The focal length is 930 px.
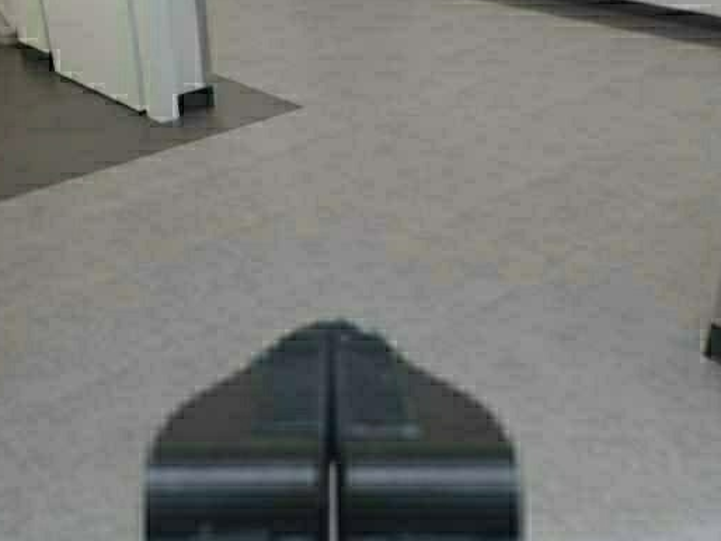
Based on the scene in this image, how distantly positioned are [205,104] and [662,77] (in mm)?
1979

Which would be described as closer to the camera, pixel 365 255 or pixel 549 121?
pixel 365 255

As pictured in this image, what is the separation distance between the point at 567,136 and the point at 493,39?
4.530 feet

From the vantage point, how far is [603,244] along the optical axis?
2.729m

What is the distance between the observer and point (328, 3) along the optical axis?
17.844ft

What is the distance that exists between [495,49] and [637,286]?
235.1cm

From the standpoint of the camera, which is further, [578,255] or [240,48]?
[240,48]

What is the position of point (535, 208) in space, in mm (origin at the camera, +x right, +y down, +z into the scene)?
(547, -196, 2952)

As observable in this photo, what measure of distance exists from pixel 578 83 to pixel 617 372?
7.304ft

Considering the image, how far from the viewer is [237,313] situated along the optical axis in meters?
2.412

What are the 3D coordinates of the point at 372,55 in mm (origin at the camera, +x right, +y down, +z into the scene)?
(55, -1026, 4494)

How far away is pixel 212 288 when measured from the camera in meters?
2.526

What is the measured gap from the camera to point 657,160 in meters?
3.294

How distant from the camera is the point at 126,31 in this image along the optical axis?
366.1 cm

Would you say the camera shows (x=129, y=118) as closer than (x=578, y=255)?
No

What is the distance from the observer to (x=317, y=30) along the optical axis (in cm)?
493.0

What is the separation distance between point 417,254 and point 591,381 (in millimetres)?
734

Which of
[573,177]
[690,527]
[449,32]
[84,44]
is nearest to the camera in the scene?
[690,527]

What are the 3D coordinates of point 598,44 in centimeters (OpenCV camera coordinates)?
(115.9, -110.6, 463.1)

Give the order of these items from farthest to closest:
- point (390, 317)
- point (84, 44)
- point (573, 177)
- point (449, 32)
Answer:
point (449, 32), point (84, 44), point (573, 177), point (390, 317)

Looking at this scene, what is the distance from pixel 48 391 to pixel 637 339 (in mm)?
1398

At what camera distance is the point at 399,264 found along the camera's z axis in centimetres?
263.2

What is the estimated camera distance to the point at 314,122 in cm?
367.2
